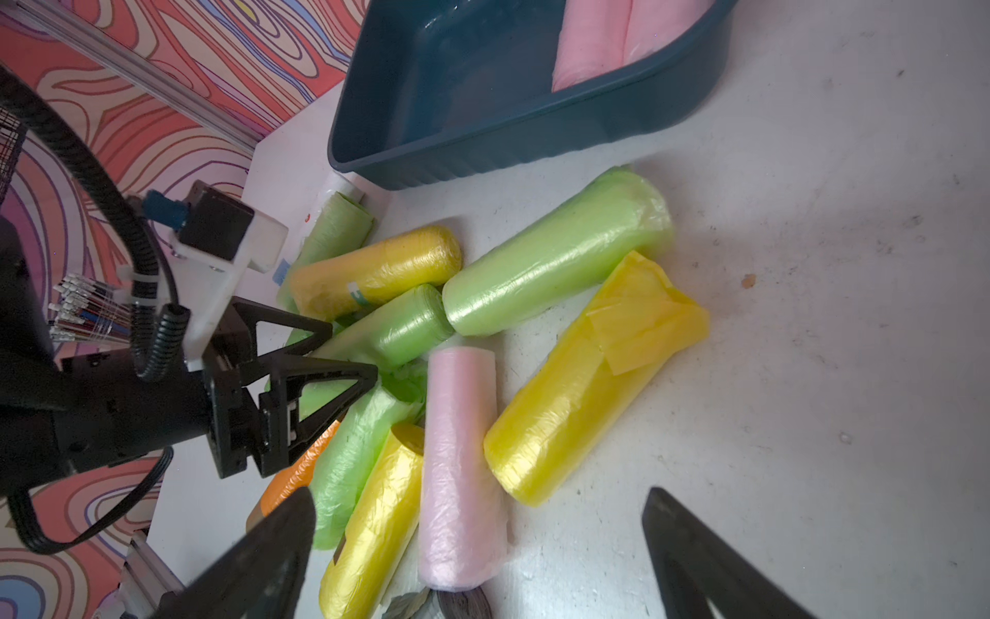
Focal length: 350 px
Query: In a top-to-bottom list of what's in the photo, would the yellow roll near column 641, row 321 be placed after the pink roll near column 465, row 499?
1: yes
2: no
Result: 2
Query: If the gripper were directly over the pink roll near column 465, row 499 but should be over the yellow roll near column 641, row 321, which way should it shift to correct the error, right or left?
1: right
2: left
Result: 1
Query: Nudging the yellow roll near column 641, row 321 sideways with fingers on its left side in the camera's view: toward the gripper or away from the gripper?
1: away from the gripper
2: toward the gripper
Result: 1
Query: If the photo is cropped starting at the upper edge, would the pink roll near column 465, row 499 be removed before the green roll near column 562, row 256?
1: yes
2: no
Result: 2
